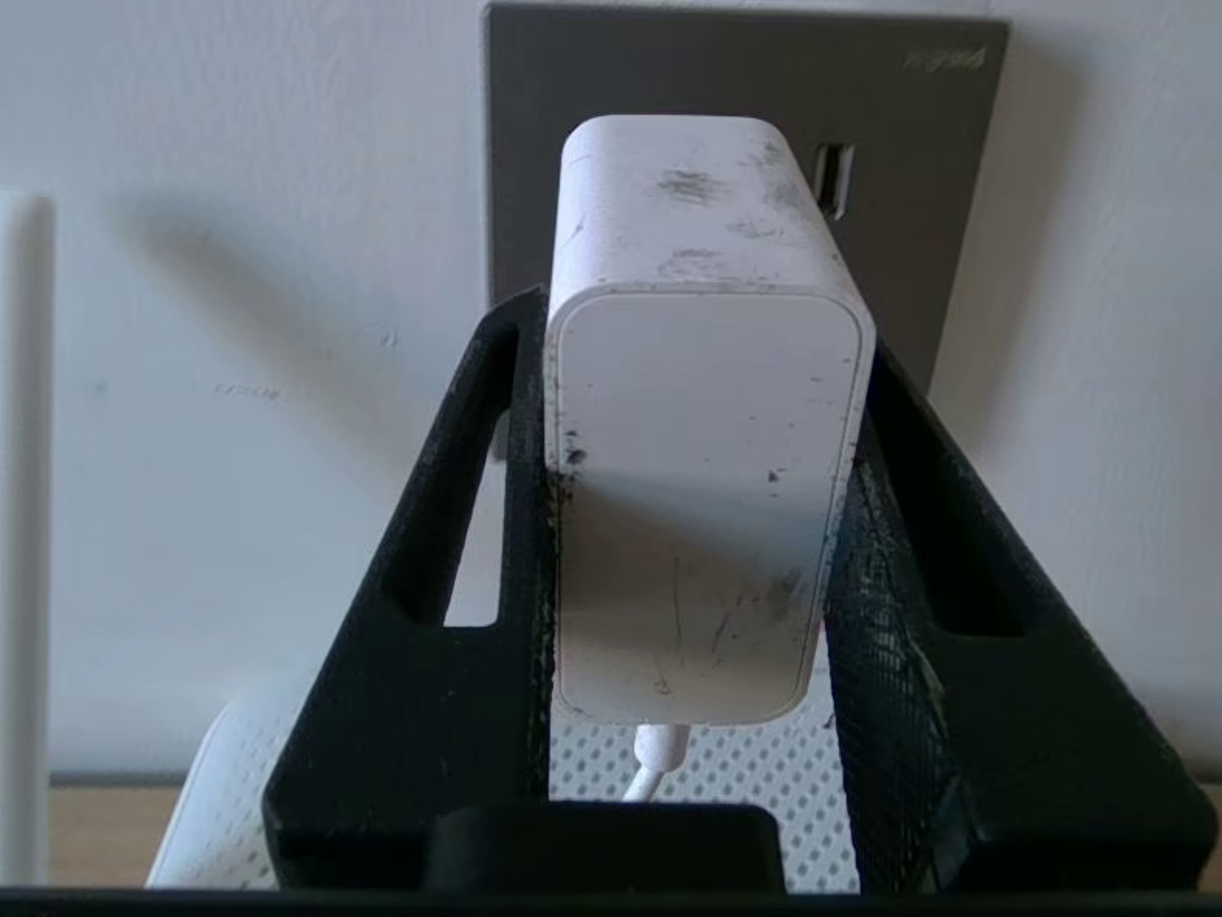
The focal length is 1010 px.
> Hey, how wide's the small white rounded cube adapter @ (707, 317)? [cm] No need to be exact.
3 cm
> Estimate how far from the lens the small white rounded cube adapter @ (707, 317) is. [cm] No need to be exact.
9 cm
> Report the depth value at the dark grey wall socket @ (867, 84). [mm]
170 mm
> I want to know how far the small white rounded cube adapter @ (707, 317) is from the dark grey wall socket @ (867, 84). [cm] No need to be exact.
10 cm
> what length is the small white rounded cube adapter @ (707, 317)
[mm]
73 mm
